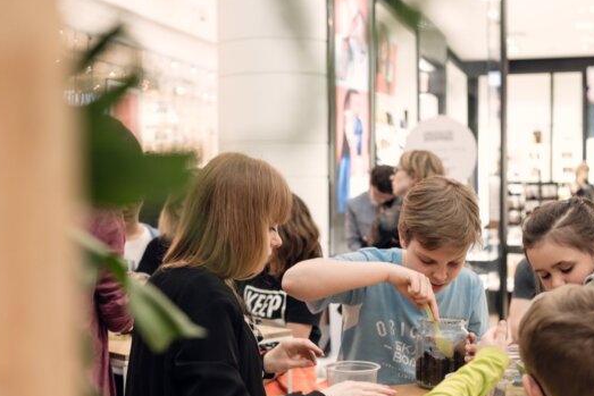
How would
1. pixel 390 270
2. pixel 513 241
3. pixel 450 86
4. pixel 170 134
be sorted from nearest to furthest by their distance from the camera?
pixel 170 134
pixel 390 270
pixel 450 86
pixel 513 241

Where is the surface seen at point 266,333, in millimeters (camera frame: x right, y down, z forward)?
(-124, 546, 3435)

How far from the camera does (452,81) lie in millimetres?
7086

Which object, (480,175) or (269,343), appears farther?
(480,175)

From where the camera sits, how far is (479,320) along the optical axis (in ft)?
9.18

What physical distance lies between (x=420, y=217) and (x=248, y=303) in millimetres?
1291

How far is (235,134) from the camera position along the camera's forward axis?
0.96ft

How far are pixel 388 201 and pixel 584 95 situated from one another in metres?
12.3

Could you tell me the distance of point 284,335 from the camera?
340 centimetres

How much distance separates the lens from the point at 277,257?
3.57 metres

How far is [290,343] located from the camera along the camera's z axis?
2.35 m

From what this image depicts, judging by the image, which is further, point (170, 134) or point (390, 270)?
point (390, 270)

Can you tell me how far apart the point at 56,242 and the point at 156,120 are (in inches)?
4.0

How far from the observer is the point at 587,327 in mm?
1540

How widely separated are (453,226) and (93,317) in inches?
43.1

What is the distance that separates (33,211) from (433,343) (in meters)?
2.19

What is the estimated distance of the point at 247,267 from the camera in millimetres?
1854

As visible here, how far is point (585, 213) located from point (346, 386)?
0.89 m

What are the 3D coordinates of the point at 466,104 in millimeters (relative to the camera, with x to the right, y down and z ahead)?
(1412, -776, 7192)

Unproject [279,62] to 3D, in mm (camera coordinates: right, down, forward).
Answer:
(-6, -45, 289)

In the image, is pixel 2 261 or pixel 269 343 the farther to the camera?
pixel 269 343

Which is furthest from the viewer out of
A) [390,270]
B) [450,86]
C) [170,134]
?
[450,86]

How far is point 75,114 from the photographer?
297 millimetres
